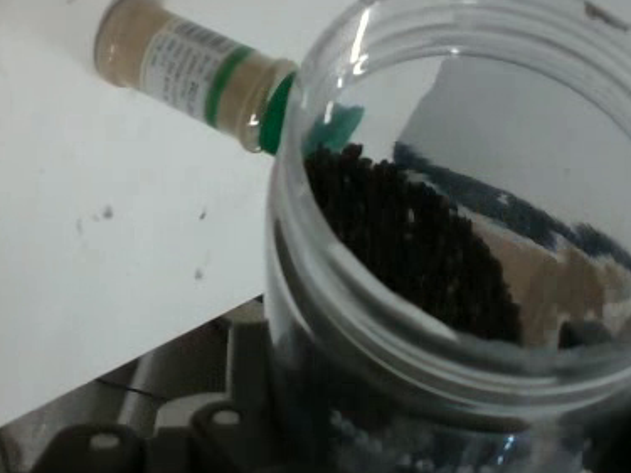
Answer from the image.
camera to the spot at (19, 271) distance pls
about 0.420 meters
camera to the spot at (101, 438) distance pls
about 0.140 meters
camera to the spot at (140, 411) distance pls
about 1.362 meters
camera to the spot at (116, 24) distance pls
about 0.392 meters
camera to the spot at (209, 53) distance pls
about 0.381 meters
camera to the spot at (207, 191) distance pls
about 0.544 meters
